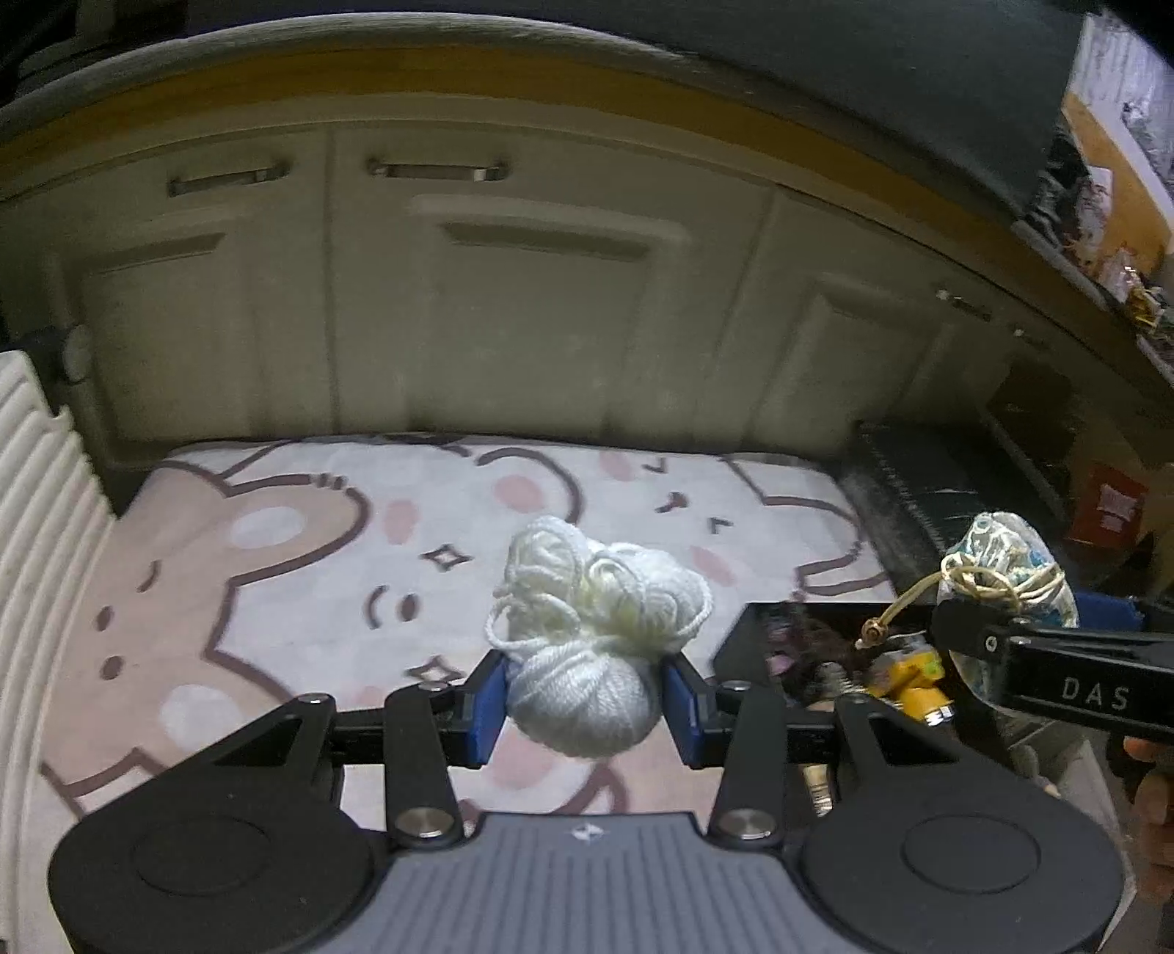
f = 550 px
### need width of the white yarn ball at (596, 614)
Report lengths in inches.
1.8 inches.

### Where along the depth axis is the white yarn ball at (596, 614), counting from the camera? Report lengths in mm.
136 millimetres.

